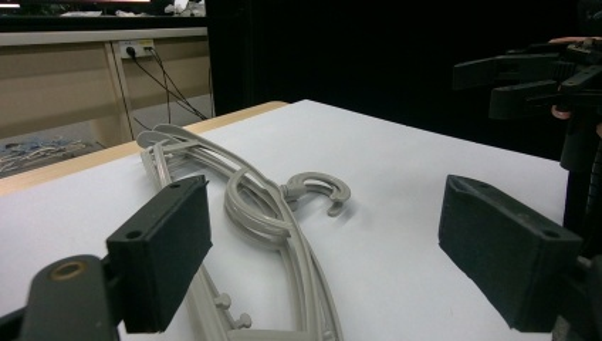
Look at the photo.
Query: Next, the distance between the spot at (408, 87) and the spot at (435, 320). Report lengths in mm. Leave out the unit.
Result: 920
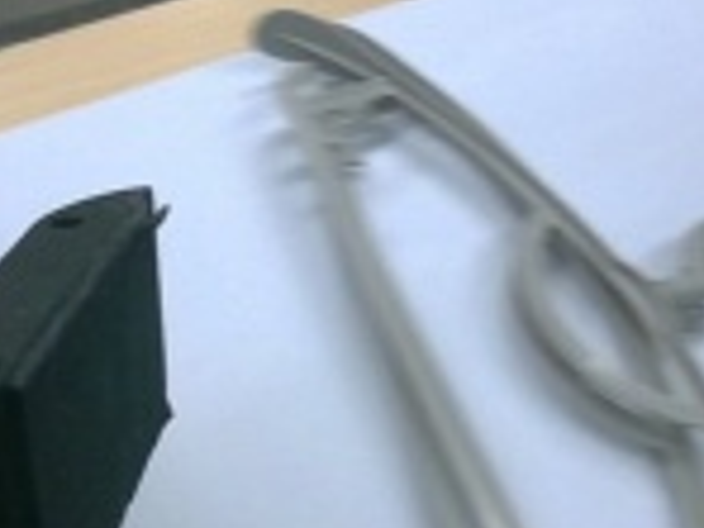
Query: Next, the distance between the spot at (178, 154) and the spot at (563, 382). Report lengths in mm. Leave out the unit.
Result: 202
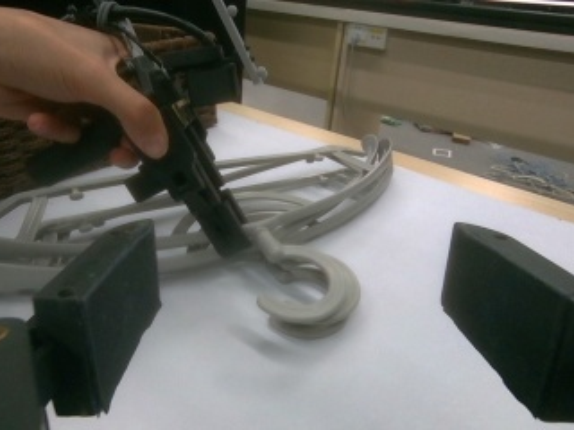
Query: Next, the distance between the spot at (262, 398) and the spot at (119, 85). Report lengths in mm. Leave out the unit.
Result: 190
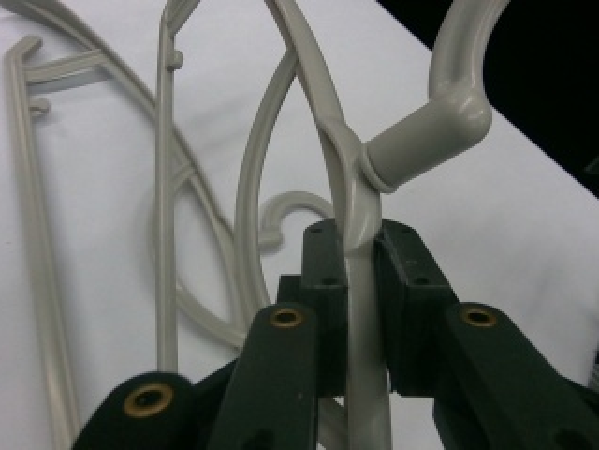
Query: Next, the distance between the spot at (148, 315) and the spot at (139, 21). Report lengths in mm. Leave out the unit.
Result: 245
